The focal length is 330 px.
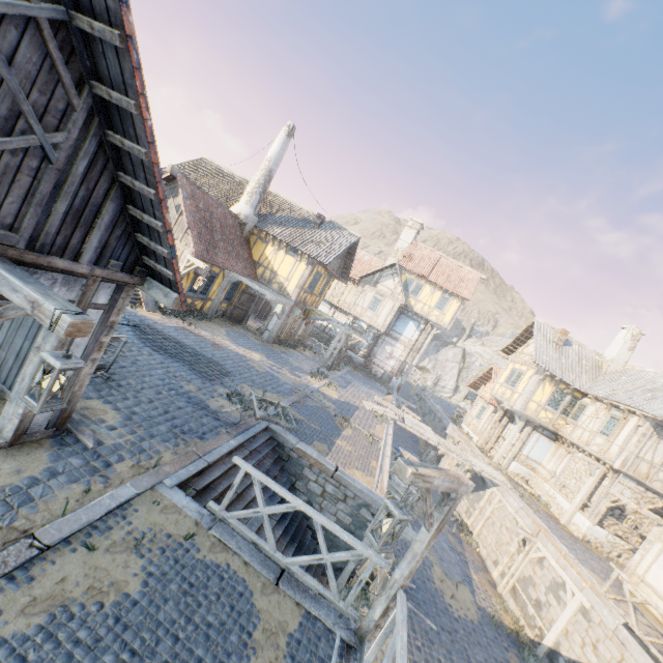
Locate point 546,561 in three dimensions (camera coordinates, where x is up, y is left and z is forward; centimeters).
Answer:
(-948, -885, 1364)

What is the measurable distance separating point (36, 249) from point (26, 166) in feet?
2.85

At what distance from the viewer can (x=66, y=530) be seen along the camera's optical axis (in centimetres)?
424

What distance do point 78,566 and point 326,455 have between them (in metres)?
7.12

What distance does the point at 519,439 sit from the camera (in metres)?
21.7

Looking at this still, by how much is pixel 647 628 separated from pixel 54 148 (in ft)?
63.6

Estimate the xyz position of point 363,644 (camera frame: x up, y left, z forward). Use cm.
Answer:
(-460, -46, 487)

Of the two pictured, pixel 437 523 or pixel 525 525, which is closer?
pixel 437 523

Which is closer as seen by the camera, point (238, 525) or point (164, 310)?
point (238, 525)

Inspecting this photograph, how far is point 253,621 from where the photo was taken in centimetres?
449

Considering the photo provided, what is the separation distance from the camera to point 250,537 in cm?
553

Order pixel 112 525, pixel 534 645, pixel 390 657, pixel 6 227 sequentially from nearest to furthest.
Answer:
pixel 6 227, pixel 390 657, pixel 112 525, pixel 534 645

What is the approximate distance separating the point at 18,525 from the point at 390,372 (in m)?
27.9

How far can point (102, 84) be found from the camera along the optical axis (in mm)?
3295

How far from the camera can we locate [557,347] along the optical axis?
21719mm

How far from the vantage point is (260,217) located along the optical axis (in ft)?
69.4

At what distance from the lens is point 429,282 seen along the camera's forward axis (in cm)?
2923

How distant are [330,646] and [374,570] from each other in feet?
22.1

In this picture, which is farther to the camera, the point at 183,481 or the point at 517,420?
the point at 517,420

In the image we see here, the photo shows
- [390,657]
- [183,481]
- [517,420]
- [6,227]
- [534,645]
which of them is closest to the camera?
[6,227]

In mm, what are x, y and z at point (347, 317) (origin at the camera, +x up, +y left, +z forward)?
(1359, -1561, 32219)

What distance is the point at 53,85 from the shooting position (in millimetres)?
3092

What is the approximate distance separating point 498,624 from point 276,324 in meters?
16.8
